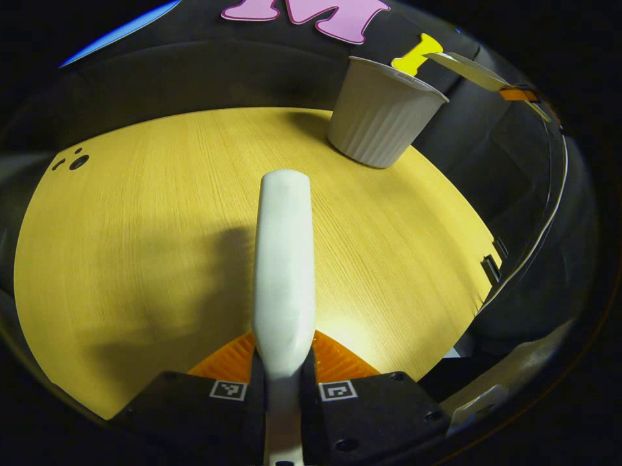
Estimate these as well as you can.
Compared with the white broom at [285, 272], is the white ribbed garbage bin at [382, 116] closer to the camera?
no

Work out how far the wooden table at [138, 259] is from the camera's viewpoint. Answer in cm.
I'd say 15.9 cm.

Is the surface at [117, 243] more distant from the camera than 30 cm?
no

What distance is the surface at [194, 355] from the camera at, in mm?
It's 133 mm away.

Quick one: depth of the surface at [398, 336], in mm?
Maybe 202 mm.

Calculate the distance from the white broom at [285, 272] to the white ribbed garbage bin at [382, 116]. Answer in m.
It's about 0.302 m.

